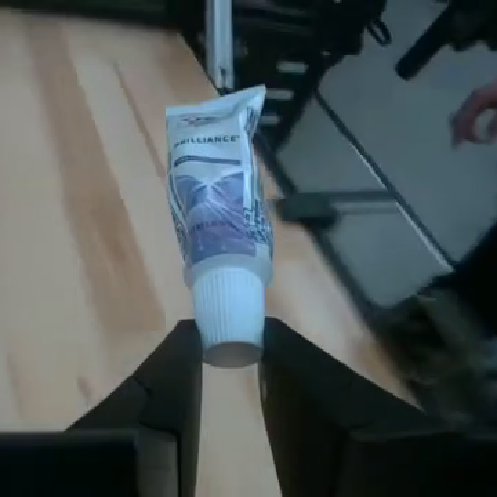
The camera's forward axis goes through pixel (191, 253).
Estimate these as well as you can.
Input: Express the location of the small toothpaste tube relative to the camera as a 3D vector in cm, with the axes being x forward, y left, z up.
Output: (10.9, -0.7, 1.4)
